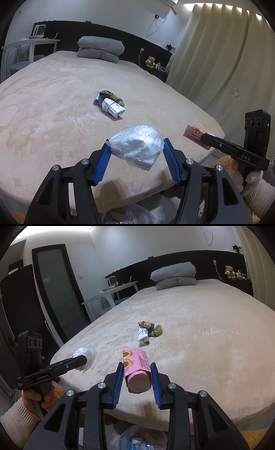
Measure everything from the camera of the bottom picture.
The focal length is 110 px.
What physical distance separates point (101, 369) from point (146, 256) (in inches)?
83.21

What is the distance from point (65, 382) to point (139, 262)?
7.065 feet

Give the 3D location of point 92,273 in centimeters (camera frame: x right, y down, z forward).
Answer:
(-89.1, -136.9, 171.9)

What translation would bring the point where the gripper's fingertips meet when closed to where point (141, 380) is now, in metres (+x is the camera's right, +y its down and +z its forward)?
(0.004, 0.005, -0.025)

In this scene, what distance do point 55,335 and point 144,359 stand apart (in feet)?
4.792

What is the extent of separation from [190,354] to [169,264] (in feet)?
6.267

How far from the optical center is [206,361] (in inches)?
8.26

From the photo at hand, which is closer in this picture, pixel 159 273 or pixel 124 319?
pixel 124 319

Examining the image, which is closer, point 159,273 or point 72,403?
point 72,403

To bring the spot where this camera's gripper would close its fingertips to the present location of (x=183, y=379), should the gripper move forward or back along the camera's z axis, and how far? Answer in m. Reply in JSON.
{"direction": "forward", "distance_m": 0.078}

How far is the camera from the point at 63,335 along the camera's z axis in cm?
129.6

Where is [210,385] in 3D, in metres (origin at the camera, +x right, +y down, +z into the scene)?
(0.157, 0.095, 0.167)

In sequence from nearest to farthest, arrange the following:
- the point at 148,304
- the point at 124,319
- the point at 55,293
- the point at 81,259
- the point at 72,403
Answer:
the point at 72,403 → the point at 124,319 → the point at 148,304 → the point at 55,293 → the point at 81,259

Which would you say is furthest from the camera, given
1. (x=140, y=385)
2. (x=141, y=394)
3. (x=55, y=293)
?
(x=55, y=293)

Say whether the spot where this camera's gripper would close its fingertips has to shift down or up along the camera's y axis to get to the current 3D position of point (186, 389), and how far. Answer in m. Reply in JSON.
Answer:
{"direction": "down", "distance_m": 0.067}

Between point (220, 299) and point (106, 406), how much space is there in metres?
0.759

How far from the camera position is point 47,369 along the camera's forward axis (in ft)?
0.382

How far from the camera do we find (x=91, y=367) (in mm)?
352

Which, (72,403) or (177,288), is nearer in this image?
(72,403)

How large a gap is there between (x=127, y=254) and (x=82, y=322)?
1636 mm

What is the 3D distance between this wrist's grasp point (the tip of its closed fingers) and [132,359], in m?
0.015

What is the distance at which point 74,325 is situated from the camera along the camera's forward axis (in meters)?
1.473

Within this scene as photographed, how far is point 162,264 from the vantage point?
1.524 metres

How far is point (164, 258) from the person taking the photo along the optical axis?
144.1 centimetres

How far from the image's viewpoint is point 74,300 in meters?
1.448

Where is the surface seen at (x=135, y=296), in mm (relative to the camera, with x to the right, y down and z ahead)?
(-16, -643, 1454)

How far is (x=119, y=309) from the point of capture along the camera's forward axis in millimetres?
949
